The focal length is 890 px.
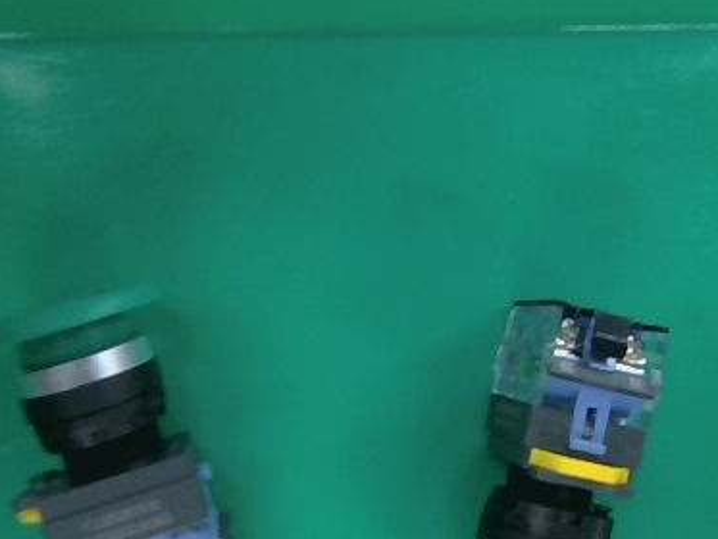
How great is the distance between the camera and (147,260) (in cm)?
22.2

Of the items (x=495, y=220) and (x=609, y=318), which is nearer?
(x=609, y=318)

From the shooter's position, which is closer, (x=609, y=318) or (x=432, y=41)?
(x=609, y=318)

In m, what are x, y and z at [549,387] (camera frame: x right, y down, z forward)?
(0.043, 0.027, 0.200)

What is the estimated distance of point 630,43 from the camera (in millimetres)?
237

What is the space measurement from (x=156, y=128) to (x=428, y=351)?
0.286 ft

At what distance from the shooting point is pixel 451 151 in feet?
0.757

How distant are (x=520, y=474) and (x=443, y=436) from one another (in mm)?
27

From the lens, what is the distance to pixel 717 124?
0.240 meters

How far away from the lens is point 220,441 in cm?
22.4

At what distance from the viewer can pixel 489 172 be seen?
0.232 metres

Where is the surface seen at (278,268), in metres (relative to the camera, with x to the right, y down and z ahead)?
(-0.020, 0.000, 0.225)

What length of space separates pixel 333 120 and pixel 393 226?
0.031 metres

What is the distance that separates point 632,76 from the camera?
237 mm

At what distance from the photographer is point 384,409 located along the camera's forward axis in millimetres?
228

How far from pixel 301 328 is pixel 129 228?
4.8 cm

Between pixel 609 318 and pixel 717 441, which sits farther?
pixel 717 441

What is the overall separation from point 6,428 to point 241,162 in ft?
0.276

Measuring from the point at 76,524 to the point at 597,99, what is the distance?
0.538 ft

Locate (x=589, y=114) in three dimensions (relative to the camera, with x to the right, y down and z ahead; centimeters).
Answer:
(6.2, -4.2, 23.5)

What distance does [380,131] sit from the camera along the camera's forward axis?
228 millimetres
